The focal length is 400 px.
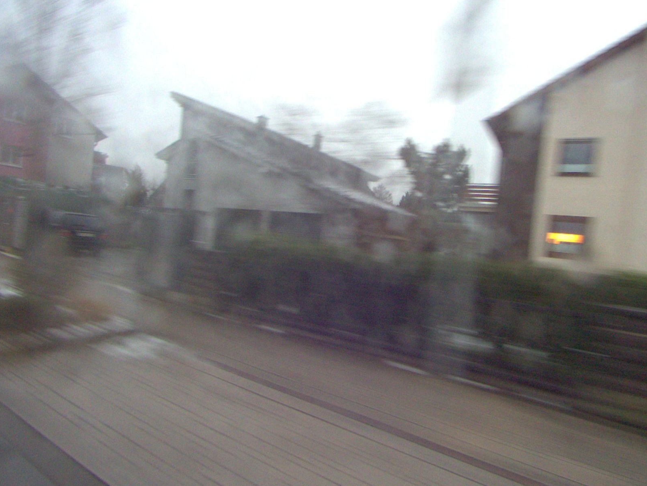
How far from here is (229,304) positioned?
7.34m

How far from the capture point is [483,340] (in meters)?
4.97

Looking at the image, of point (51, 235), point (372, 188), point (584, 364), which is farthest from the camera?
point (51, 235)

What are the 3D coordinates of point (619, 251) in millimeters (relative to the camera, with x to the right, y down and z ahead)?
(10308, 298, 13590)

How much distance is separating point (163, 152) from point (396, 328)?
90.4 feet

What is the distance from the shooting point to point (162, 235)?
7819 millimetres

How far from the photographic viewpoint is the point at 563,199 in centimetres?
1450

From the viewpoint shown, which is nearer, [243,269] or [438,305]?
[438,305]

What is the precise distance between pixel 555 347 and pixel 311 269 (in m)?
3.45

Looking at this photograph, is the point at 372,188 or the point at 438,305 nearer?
the point at 438,305

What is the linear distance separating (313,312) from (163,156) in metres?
26.5

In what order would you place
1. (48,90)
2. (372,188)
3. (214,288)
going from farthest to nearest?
(372,188) > (214,288) > (48,90)

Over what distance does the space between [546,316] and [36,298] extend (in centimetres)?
654

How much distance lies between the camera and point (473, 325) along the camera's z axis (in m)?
4.99

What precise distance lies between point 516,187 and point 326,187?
10.8 meters

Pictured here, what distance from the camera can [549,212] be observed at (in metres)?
14.7

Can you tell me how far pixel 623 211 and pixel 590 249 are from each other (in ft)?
5.23

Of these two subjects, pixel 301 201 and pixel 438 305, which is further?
pixel 301 201

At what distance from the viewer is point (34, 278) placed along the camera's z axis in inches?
217

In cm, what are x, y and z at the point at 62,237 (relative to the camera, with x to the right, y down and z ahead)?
(-864, -16, 1354)

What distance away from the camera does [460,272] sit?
15.0ft

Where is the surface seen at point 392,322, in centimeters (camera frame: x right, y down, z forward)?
(98, 109, 563)

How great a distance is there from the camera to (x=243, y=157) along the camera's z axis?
15.5 metres
